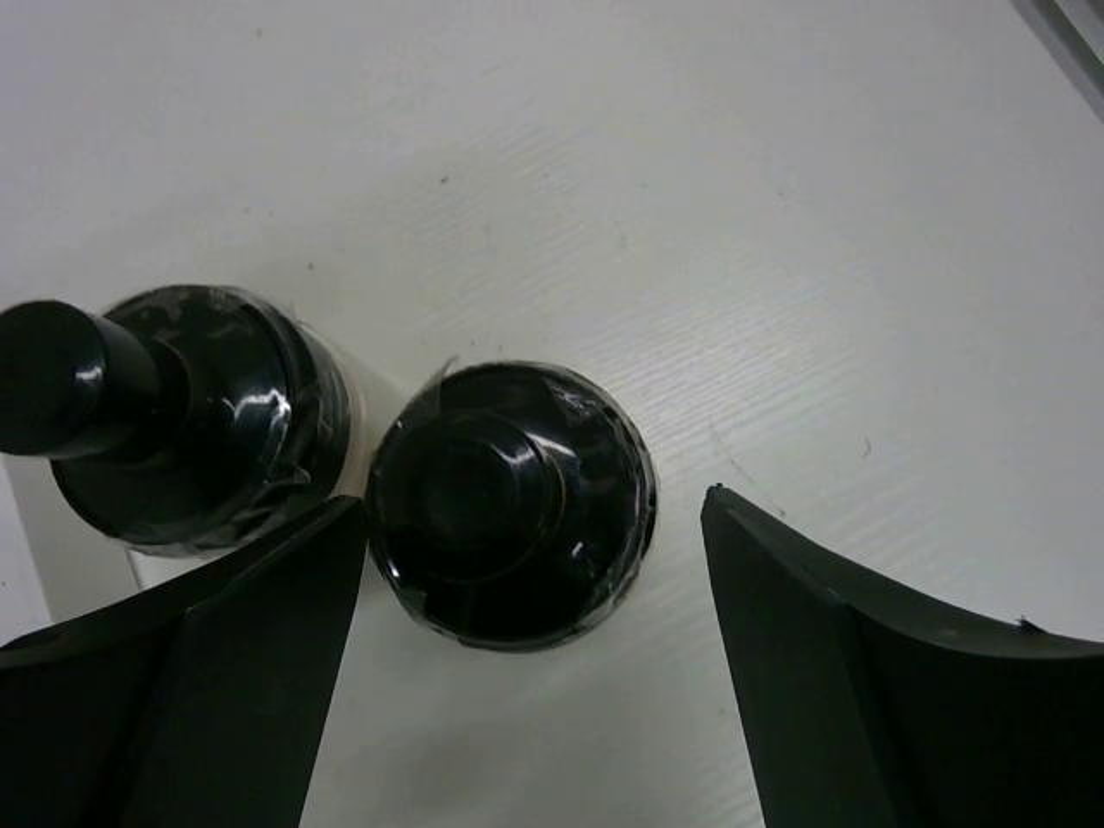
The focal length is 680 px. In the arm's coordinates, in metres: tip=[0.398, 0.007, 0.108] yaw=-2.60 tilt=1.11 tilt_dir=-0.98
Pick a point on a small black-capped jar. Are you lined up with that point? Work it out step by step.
Small black-capped jar: at (511, 478)
Going straight down, the gripper lands at: (532, 507)
Offset right in the picture ≈ 0.000 m
Offset up in the picture ≈ 0.002 m
Picture right, in the arm's axes = (cos(yaw), sin(yaw)) = (cos(-2.60), sin(-2.60)) = (-0.857, -0.516)
Picture up, in the arm's axes = (-sin(yaw), cos(yaw)) = (0.516, -0.857)
Move = offset right × picture right + offset up × picture up = 0.000 × (-0.857, -0.516) + 0.002 × (0.516, -0.857) = (0.001, -0.002) m
New position = tip + move = (0.398, 0.007) + (0.001, -0.002) = (0.399, 0.005) m
Length of the move = √(0.001² + (-0.002)²) = 0.002 m
Lined up (within 0.02 m)? 0.002 < 0.02, so yes
